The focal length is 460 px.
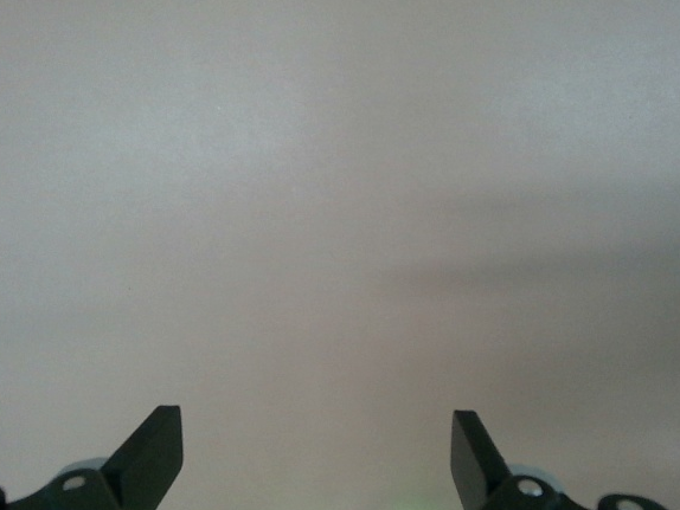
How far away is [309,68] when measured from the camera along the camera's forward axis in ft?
1.846

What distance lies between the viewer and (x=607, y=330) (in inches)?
24.27

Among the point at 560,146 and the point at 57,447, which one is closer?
the point at 560,146

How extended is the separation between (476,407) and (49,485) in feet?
2.045

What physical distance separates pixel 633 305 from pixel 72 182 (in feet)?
2.494

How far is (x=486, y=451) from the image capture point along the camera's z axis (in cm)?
12.1

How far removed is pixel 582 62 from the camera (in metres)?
0.553

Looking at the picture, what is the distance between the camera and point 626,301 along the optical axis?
0.608m

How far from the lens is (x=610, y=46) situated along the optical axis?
21.60 inches

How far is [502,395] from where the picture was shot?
638 mm

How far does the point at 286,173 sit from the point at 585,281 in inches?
16.54

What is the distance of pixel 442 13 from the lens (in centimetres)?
54.7

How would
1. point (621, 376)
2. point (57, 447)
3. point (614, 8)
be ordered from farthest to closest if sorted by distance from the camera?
point (57, 447)
point (621, 376)
point (614, 8)

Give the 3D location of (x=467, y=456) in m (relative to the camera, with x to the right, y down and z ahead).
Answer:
(0.037, 0.058, 0.130)

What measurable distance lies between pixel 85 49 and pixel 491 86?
49.8 centimetres

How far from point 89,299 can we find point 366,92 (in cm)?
46.1

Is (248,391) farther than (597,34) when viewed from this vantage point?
Yes

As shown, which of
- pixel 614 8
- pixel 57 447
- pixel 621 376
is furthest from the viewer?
pixel 57 447

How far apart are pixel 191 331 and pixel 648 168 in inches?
25.08

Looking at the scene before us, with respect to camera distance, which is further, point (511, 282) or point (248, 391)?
point (248, 391)

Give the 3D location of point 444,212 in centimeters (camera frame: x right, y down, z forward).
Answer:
(13.5, -5.5, 59.2)

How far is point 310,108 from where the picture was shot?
57.2 cm

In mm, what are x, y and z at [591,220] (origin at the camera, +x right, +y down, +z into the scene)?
(327, -44, 589)
